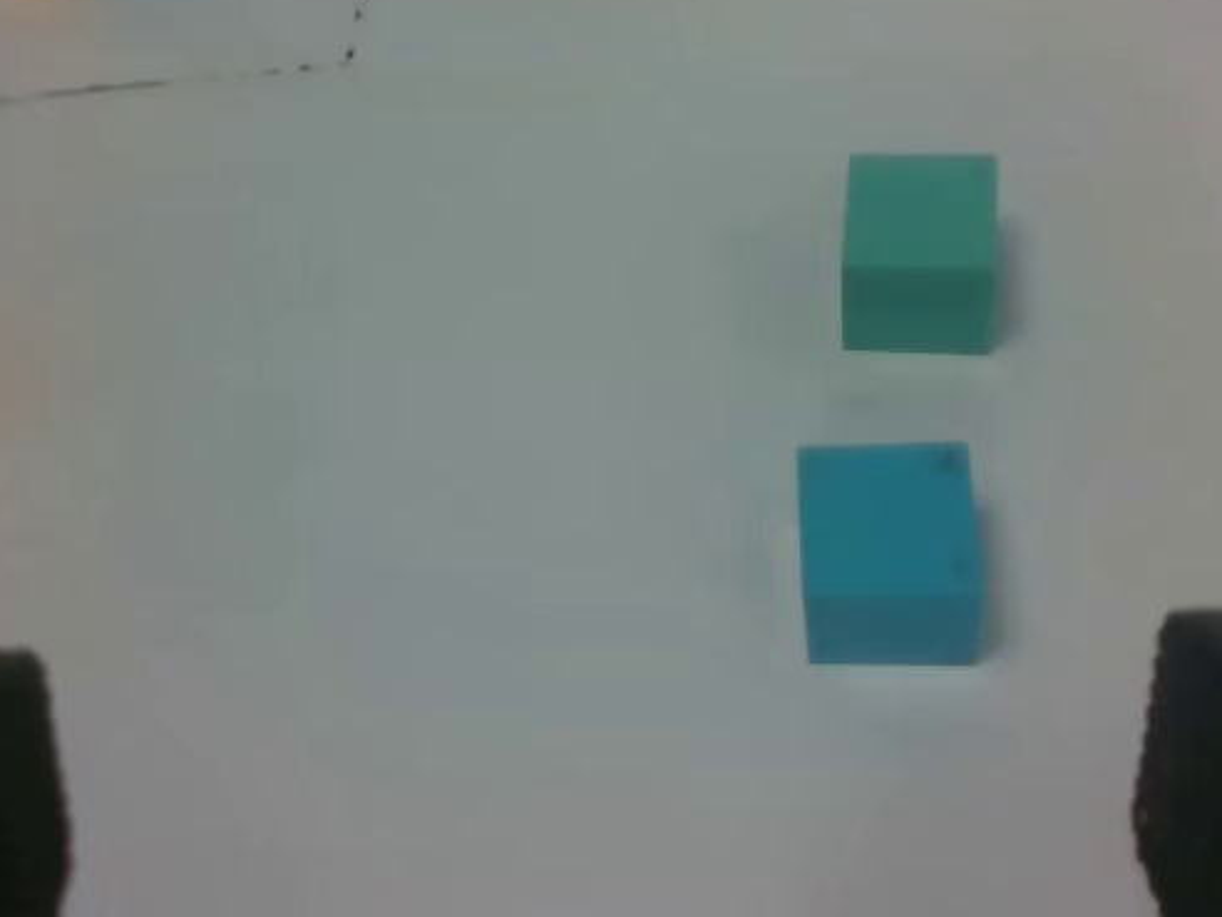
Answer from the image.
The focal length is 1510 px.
the blue cube at x=892, y=552 real width: 1.6 inches.
the blue cube at x=892, y=552 camera distance: 13.8 inches.
distance camera to the teal green cube at x=922, y=254: 15.5 inches.
